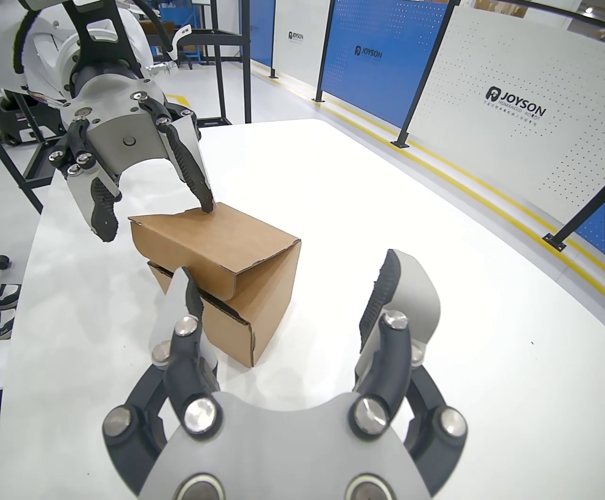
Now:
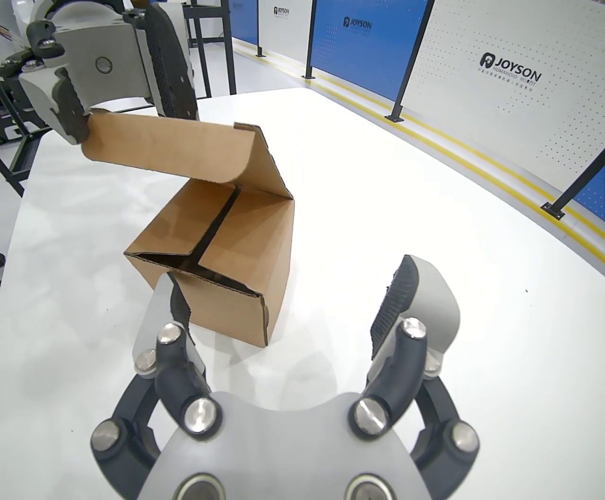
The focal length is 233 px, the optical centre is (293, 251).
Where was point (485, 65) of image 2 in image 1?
[490, 98]
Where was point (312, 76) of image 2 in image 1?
[321, 100]
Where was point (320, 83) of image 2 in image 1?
[329, 107]
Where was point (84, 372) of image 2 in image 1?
[95, 415]
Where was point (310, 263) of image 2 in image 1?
[321, 308]
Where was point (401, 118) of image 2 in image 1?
[406, 144]
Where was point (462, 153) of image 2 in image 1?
[465, 181]
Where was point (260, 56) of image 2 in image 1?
[273, 77]
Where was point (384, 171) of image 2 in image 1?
[394, 211]
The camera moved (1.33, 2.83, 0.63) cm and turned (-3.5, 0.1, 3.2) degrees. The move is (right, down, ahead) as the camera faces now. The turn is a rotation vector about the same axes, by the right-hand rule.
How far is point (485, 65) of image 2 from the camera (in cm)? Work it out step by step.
Same point in image 1: (490, 98)
Lens distortion: too large to triangulate
Depth ≈ 141.5 cm
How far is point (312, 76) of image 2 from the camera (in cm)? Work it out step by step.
Same point in image 1: (321, 100)
Lens distortion: too large to triangulate
Depth ≈ 279.9 cm
